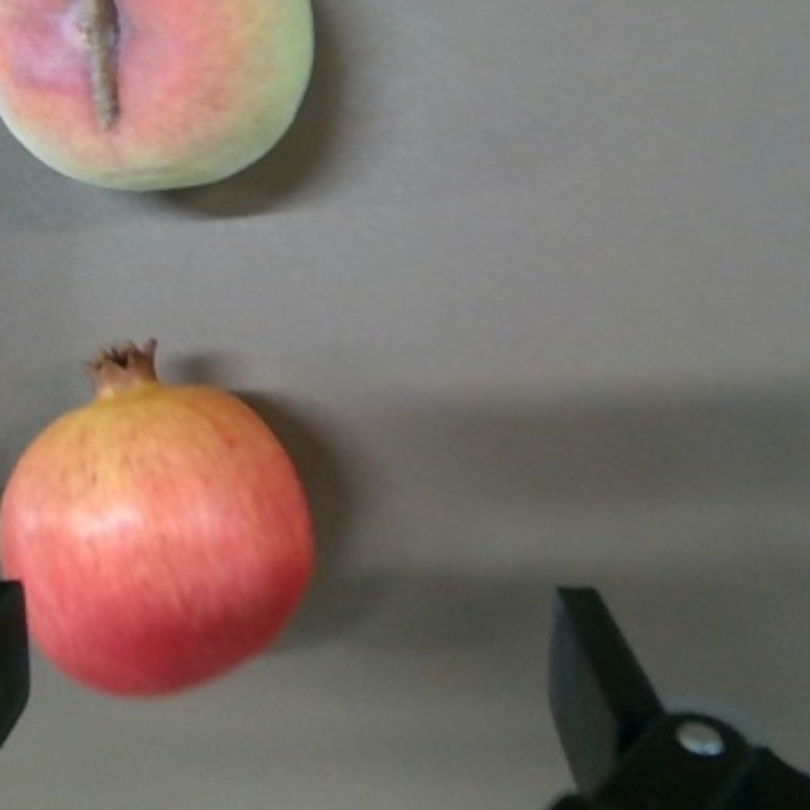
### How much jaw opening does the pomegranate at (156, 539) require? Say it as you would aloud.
Eight centimetres

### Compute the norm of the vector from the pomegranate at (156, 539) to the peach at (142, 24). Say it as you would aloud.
Twelve centimetres

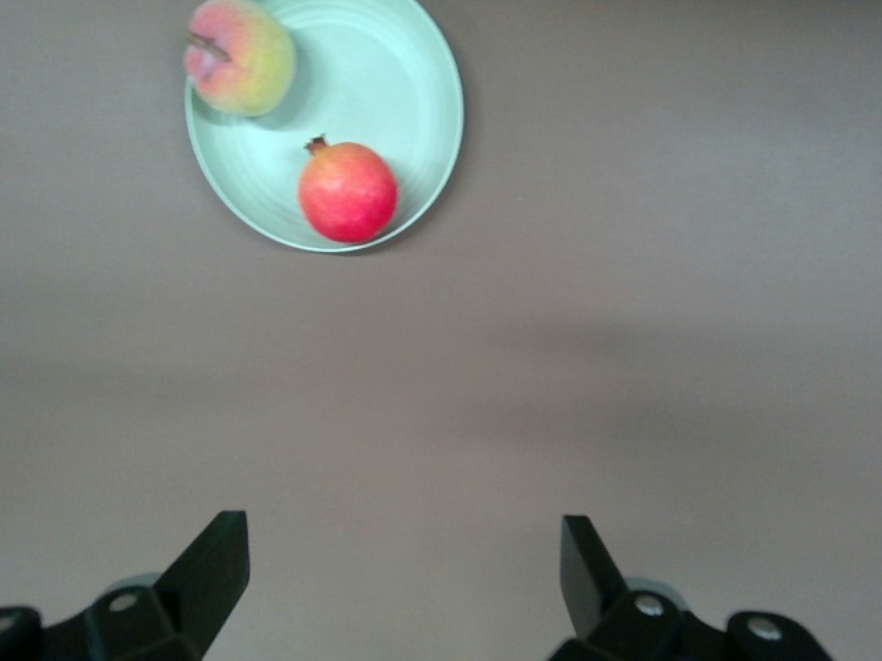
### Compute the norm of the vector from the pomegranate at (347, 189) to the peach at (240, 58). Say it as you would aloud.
Twelve centimetres

